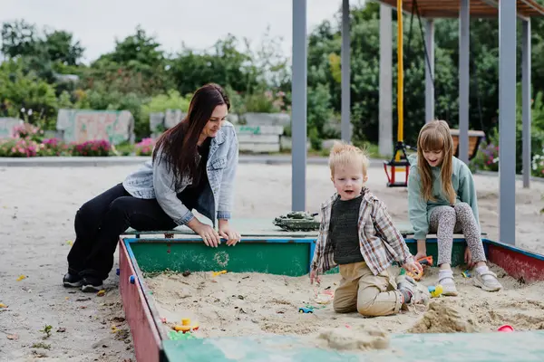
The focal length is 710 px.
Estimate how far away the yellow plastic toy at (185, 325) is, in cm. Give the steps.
Edges: (173, 328), (197, 324)
True size ≈ 9.0 cm
Apparent size = √((197 - 173)² + (328 - 324)²) = 24 px
Depth = focal length × true size / apparent size = 710 × 9.0 / 24 = 266.2 cm
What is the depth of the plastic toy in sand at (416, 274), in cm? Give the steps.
Edges: (431, 256), (413, 278)
True size ≈ 15.4 cm
Apparent size = √((431 - 413)² + (278 - 256)²) = 28 px
Depth = focal length × true size / apparent size = 710 × 15.4 / 28 = 390.5 cm
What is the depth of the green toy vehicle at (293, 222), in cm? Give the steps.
Edges: (273, 221), (319, 221)
True size ≈ 27.0 cm
Apparent size = 319 - 273 = 46 px
Depth = focal length × true size / apparent size = 710 × 27.0 / 46 = 416.7 cm
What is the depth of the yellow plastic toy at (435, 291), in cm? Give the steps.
Edges: (428, 290), (442, 290)
True size ≈ 6.8 cm
Apparent size = 442 - 428 = 14 px
Depth = focal length × true size / apparent size = 710 × 6.8 / 14 = 344.9 cm
